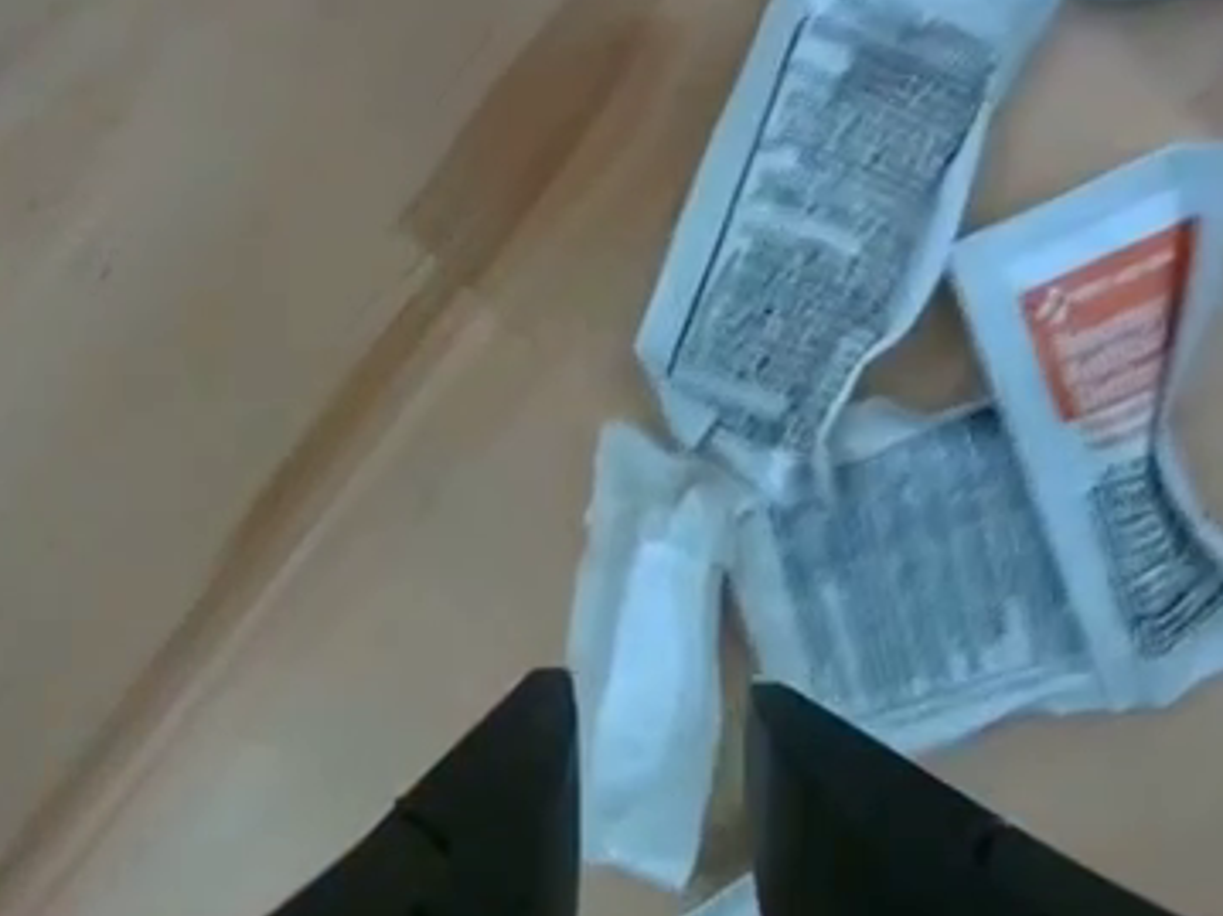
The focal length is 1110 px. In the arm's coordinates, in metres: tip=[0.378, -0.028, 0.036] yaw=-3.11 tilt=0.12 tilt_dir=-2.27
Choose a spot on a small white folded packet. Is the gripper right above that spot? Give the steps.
Small white folded packet: at (659, 648)
Going straight down, the gripper lands at: (641, 645)
Gap right in the image ≈ 0.002 m
Gap up in the image ≈ 0.000 m
Image right, in the arm's axes = (cos(yaw), sin(yaw)) = (cos(-3.11), sin(-3.11)) = (-1.000, -0.032)
Image up, in the arm's axes = (-sin(yaw), cos(yaw)) = (0.032, -1.000)
Move = gap right × image right + gap up × image up = 0.002 × (-1.000, -0.032) + 0.000 × (0.032, -1.000) = (-0.002, 0.000) m
Target = tip + move = (0.378, -0.028) + (-0.002, 0.000) = (0.376, -0.028) m
Length of the move = √((-0.002)² + 0.000²) = 0.002 m
Lined up (within 0.02 m)? 0.002 < 0.02, so yes
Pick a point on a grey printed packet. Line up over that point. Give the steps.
Grey printed packet: at (931, 570)
Going straight down, the gripper lands at: (641, 645)
Gap right in the image ≈ 0.033 m
Gap up in the image ≈ 0.009 m
Image right, in the arm's axes = (cos(yaw), sin(yaw)) = (cos(-3.11), sin(-3.11)) = (-1.000, -0.032)
Image up, in the arm's axes = (-sin(yaw), cos(yaw)) = (0.032, -1.000)
Move = gap right × image right + gap up × image up = 0.033 × (-1.000, -0.032) + 0.009 × (0.032, -1.000) = (-0.033, -0.010) m
Target = tip + move = (0.378, -0.028) + (-0.033, -0.010) = (0.345, -0.038) m
Length of the move = √((-0.033)² + (-0.010)²) = 0.034 m
Lined up already (within 0.02 m)? 0.034 ≥ 0.02, so no
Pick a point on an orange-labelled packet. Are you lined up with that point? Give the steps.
Orange-labelled packet: at (1119, 389)
Going straight down, the gripper lands at: (641, 645)
Gap right in the image ≈ 0.053 m
Gap up in the image ≈ 0.030 m
Image right, in the arm's axes = (cos(yaw), sin(yaw)) = (cos(-3.11), sin(-3.11)) = (-1.000, -0.032)
Image up, in the arm's axes = (-sin(yaw), cos(yaw)) = (0.032, -1.000)
Move = gap right × image right + gap up × image up = 0.053 × (-1.000, -0.032) + 0.030 × (0.032, -1.000) = (-0.052, -0.032) m
Target = tip + move = (0.378, -0.028) + (-0.052, -0.032) = (0.326, -0.060) m
Length of the move = √((-0.052)² + (-0.032)²) = 0.061 m
Lined up (within 0.02 m)? 0.061 ≥ 0.02, so no
